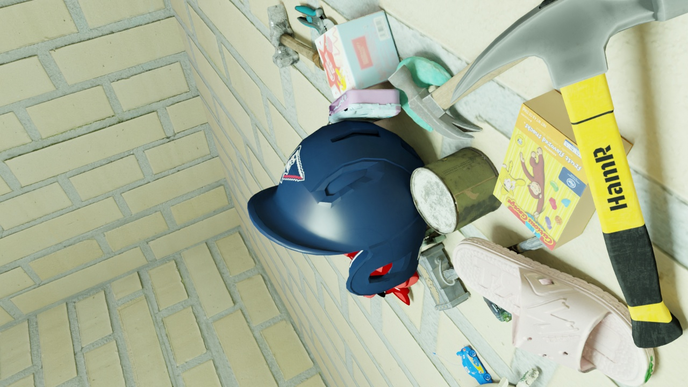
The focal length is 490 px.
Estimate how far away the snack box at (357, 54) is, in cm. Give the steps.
Edge pixels: (323, 66), (394, 42)
True size ~ 10.9 cm
Apparent size = sqrt((394 - 323)**2 + (66 - 42)**2) = 75 px
Depth = focal length * true size / apparent size = 490 * 10.9 / 75 = 71.2 cm
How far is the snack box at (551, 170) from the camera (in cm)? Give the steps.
Edge pixels: (521, 104), (565, 243)
True size ~ 14.0 cm
Apparent size = sqrt((565 - 521)**2 + (243 - 104)**2) = 146 px
Depth = focal length * true size / apparent size = 490 * 14.0 / 146 = 47.0 cm
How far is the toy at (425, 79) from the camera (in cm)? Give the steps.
Edge pixels: (425, 57), (425, 129)
True size ~ 9.3 cm
Apparent size = 129 - 57 = 72 px
Depth = focal length * true size / apparent size = 490 * 9.3 / 72 = 63.3 cm
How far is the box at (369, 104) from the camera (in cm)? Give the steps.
Edge pixels: (329, 107), (399, 102)
True size ~ 10.5 cm
Apparent size = sqrt((399 - 329)**2 + (107 - 102)**2) = 70 px
Depth = focal length * true size / apparent size = 490 * 10.5 / 70 = 73.5 cm
